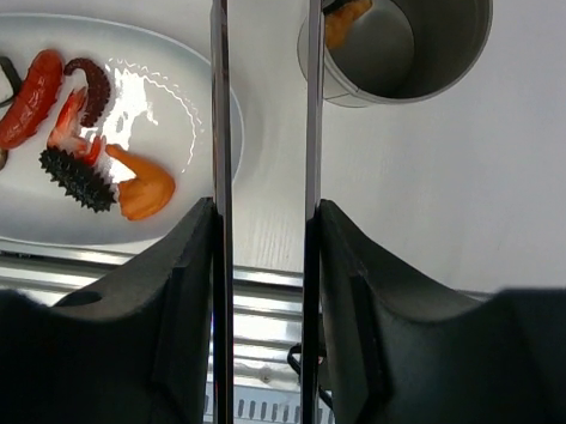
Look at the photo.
- Which edge should a side-to-side scan start from, right or left, if the orange drumstick @ 142,186 is meant to come ahead of the red sausage @ 31,97? Answer in JSON.
- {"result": "right"}
- To nest the red sausage @ 31,97 onto the orange drumstick @ 142,186, which horizontal direction must the red sausage @ 31,97 move as the camera sees it: right or left? Answer in JSON.
- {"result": "right"}
- Would shoving the open grey lunch box @ 400,14 leftward bring it closer to the middle of the picture? Answer in JSON.
- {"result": "yes"}
